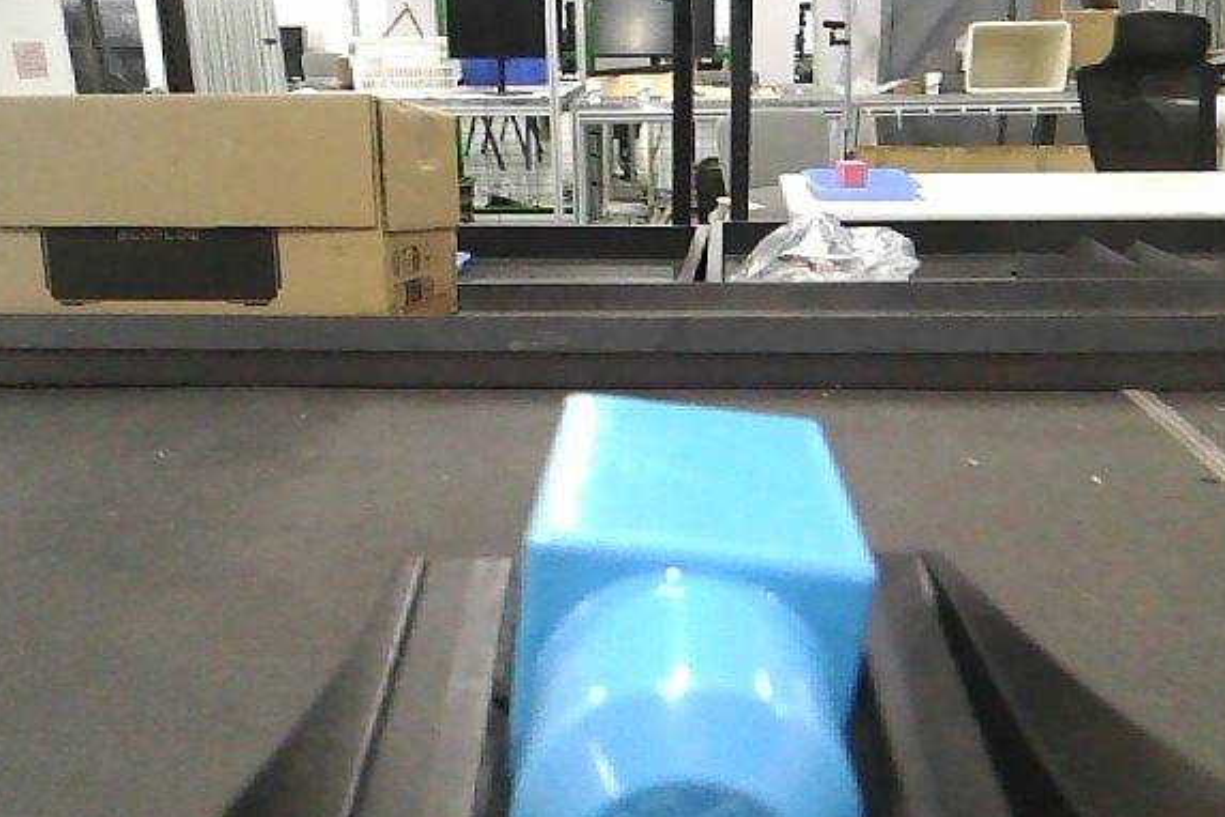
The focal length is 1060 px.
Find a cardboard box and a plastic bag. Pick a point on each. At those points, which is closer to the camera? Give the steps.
Cardboard box: pixel (127, 204), depth ≈ 104.3 cm
Plastic bag: pixel (811, 247), depth ≈ 174.0 cm
Comparison: 104.3 < 174.0
Closer to the camera: cardboard box
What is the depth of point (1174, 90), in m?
2.777
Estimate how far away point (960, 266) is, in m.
1.867
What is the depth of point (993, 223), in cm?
195.7
